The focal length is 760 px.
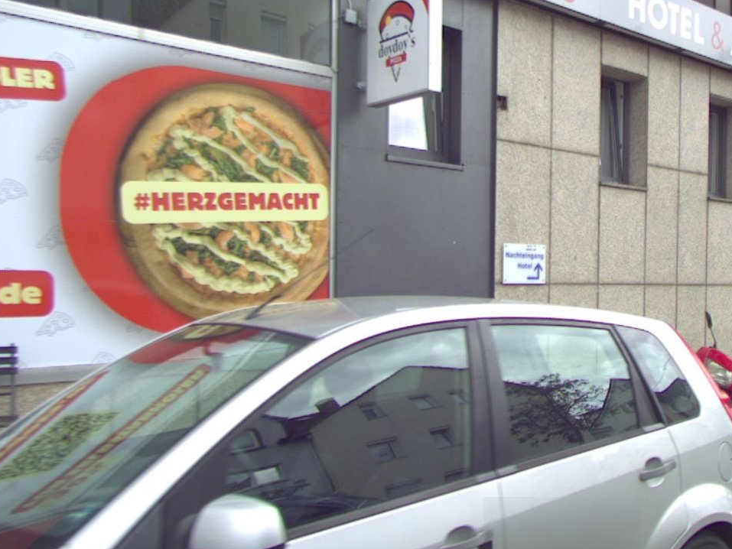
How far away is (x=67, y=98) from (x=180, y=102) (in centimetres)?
77

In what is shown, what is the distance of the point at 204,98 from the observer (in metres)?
6.16

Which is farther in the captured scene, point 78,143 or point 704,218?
point 704,218

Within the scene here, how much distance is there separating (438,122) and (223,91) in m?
2.29

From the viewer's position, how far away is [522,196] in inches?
305

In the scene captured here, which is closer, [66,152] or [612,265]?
[66,152]

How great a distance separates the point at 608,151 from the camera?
9.30 meters

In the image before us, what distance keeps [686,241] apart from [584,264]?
6.43ft

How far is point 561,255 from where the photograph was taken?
26.4 feet

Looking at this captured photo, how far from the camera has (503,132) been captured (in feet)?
24.9

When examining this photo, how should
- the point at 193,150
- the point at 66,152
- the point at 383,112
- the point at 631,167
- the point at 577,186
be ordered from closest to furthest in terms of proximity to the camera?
the point at 66,152, the point at 193,150, the point at 383,112, the point at 577,186, the point at 631,167

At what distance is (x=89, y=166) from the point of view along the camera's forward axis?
18.8 ft

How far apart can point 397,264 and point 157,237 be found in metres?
2.11

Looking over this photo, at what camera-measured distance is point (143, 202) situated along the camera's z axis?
19.4ft

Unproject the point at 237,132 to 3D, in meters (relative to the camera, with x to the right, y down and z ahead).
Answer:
(-1.00, -1.09, 6.29)

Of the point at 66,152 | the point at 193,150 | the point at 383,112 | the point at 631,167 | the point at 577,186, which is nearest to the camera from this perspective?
the point at 66,152

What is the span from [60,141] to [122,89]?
57 centimetres

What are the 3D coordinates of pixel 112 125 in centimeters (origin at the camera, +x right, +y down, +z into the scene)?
(-178, -102, 580)

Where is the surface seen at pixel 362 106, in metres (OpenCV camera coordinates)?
(-0.01, -1.42, 6.81)

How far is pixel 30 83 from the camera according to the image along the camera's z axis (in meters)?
5.53

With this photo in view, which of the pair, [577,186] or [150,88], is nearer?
[150,88]

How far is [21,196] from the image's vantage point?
218 inches

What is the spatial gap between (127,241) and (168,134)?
0.84 meters
